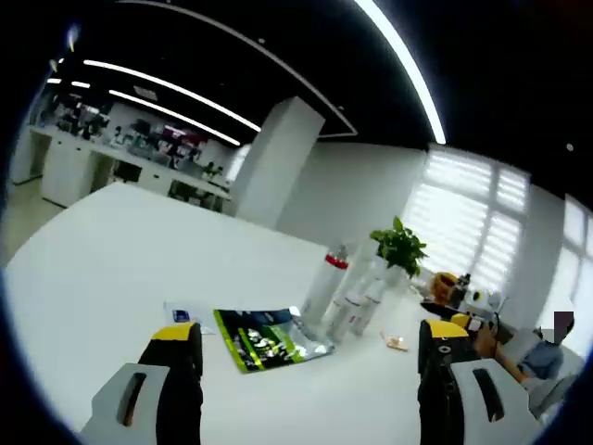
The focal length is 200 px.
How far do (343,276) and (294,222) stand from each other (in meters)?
3.551

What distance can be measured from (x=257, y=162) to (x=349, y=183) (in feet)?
5.088

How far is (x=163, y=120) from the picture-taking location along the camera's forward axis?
3.438 metres

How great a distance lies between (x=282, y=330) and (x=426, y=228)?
2504mm

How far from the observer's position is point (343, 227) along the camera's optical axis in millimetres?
3063

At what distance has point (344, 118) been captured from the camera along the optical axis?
8.949 ft

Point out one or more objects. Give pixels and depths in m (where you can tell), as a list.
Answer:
- white table (111, 250)
- small packet (397, 341): 0.368 m
- potted plant (400, 248): 0.970 m
- green sachet (269, 338): 0.243 m
- person (537, 357)
- tallest (324, 278): 0.333 m

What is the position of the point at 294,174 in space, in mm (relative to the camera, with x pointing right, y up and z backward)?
(-189, 944, -2988)

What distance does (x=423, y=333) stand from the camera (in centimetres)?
9.1

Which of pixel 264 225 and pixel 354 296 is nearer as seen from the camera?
pixel 354 296

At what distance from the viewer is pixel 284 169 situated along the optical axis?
112.27 inches

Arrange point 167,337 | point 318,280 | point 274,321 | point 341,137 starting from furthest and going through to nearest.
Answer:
point 341,137, point 318,280, point 274,321, point 167,337

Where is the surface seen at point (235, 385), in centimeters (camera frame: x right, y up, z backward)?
(-7.0, -15.0, -14.5)

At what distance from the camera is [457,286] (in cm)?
70.2

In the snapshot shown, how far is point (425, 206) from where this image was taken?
7.396ft

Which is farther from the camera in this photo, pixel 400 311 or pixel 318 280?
pixel 400 311

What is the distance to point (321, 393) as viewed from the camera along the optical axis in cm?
17.5

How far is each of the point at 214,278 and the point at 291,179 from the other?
280.8cm
